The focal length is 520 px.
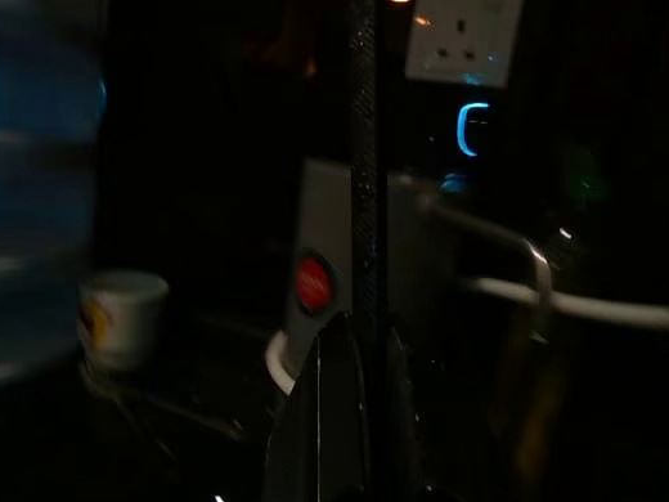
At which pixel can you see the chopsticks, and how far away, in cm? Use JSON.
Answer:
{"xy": [360, 117], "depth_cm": 9.8}

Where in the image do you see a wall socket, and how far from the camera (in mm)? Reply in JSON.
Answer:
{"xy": [465, 26], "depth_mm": 438}

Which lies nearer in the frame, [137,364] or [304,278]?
[304,278]

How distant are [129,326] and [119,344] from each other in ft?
0.061

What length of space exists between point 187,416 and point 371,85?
0.386 meters

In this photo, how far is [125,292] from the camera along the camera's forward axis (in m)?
0.488

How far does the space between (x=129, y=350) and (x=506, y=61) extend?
0.419 metres

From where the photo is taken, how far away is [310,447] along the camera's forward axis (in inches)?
2.74

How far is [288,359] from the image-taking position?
1.219ft

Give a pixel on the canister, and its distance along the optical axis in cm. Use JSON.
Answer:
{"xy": [317, 272], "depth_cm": 37.3}

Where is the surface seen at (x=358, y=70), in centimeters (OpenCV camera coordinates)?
(0.4, -3.4, 9.7)

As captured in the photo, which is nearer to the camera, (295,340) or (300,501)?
(300,501)

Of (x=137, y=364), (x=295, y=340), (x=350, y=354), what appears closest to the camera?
(x=350, y=354)

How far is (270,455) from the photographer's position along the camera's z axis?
0.243 feet

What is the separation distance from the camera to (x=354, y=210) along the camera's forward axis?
9.8 cm

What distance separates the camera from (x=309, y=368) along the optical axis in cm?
8.4

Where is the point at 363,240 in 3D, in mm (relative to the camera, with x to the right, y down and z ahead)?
(5, -2, 96)

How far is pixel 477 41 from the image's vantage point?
435mm

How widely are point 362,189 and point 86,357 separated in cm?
45.7

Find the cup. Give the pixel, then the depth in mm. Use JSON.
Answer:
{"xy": [119, 316], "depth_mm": 479}

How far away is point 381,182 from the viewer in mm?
96
